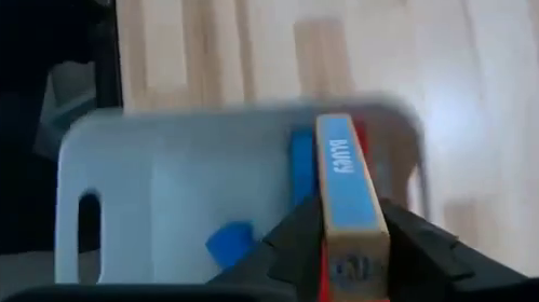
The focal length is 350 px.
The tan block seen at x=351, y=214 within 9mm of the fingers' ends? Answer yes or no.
no
